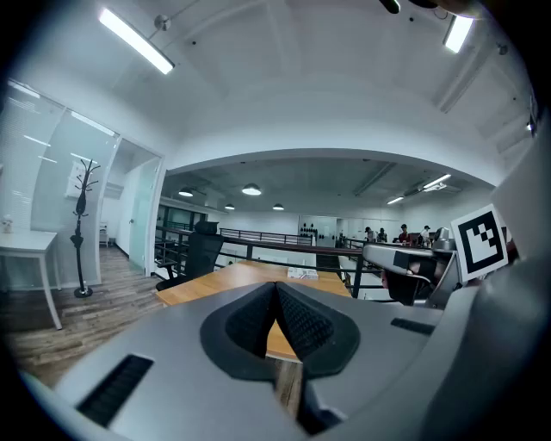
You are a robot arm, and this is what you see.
Question: In this picture, how far from the camera is the spot at (x=213, y=234)?
Answer: 1.62 metres

Question: Which one is deeper in the image, the spot at (x=199, y=168) or the spot at (x=250, y=148)?
Answer: the spot at (x=199, y=168)

Question: How far off is the spot at (x=187, y=191) from whoever took this picture?
Answer: 4.84 metres

Question: From where this photo was taken, how far away is the spot at (x=182, y=127)?
Answer: 2.49 metres

Question: Please report the distance between the lens and the spot at (x=169, y=166).
Answer: 2.41 metres

